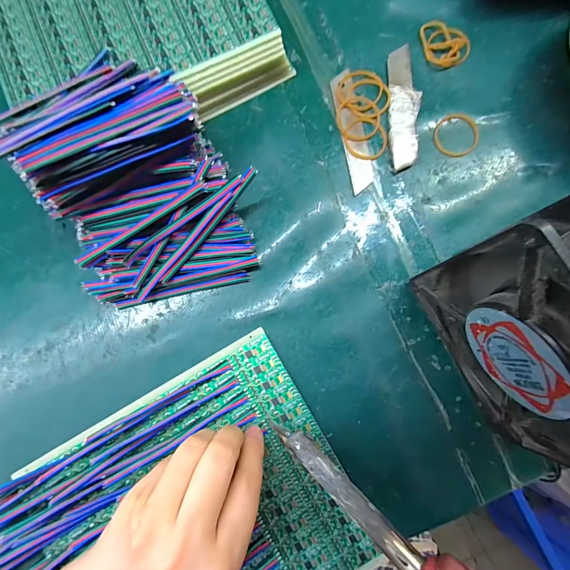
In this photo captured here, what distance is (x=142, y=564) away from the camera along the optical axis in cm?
14.2

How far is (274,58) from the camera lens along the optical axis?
24.2 cm

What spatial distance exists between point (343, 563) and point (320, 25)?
38.7 cm

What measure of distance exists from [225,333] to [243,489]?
0.099m

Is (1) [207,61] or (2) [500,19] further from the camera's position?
(2) [500,19]

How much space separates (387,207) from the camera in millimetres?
245

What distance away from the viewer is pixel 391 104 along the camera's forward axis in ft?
0.826

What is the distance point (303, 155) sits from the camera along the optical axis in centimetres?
25.2

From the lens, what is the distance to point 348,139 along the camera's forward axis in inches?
9.84

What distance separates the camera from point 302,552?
0.209 m

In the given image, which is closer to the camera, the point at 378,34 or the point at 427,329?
the point at 427,329

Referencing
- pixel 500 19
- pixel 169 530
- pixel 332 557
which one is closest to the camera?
pixel 169 530

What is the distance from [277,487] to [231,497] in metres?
0.058

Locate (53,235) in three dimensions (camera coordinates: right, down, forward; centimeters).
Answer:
(-17.4, -3.7, 24.7)

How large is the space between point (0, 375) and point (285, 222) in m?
0.232

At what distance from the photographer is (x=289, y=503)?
0.213 meters

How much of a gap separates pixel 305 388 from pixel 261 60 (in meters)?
0.234

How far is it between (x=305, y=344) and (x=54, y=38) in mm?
286

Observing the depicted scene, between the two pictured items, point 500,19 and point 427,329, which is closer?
point 427,329

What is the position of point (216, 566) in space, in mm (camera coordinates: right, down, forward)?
(-30, 125, 145)

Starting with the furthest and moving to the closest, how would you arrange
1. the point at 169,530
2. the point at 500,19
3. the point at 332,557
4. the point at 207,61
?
the point at 500,19 > the point at 207,61 > the point at 332,557 > the point at 169,530

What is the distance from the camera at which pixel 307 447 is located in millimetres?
182

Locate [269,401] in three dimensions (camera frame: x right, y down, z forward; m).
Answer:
(-0.011, 0.079, 0.223)
